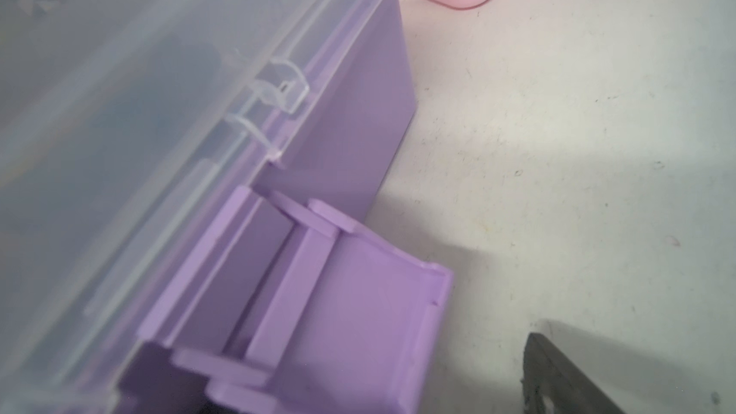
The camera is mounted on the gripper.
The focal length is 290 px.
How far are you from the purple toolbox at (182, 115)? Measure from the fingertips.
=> About 86 mm
